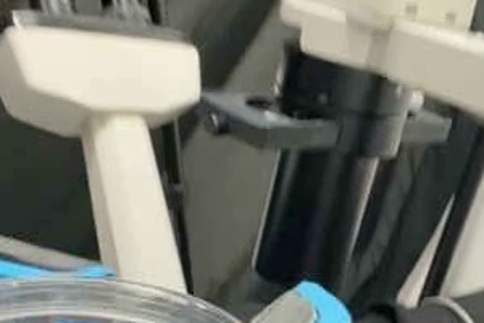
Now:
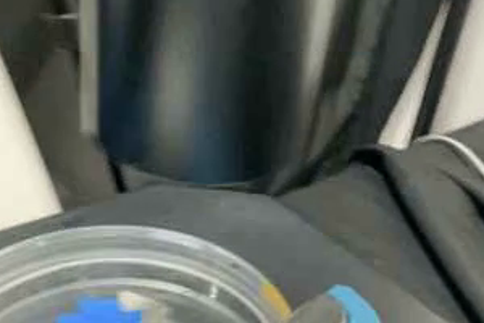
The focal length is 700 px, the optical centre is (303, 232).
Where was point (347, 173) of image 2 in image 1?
[365, 321]
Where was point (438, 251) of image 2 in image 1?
out of view
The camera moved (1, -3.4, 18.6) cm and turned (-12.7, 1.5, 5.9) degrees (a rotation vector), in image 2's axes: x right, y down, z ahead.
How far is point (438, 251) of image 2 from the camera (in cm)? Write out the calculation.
Same point in image 1: out of view, so can't triangulate
Depth ≈ 61.4 cm
